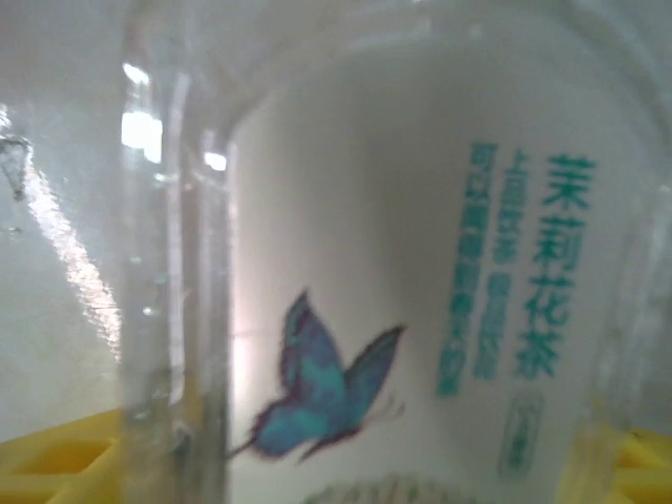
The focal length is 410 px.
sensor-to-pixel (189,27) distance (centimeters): 7.9
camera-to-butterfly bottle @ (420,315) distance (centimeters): 7.4
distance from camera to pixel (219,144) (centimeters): 7.9
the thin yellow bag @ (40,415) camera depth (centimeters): Not in this picture.
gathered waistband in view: No.
